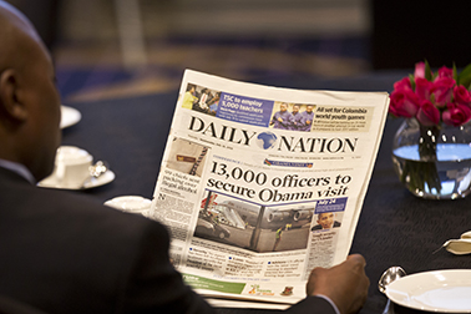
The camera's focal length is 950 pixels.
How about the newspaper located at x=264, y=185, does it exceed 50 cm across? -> nope
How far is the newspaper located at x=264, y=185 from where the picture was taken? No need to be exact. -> Close to 133 cm.
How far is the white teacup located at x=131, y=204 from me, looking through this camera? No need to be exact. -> That's 143 cm.
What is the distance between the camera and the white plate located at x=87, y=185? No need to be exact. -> Approximately 161 cm.
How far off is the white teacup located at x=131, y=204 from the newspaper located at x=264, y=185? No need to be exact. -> About 22 cm, straight-line.
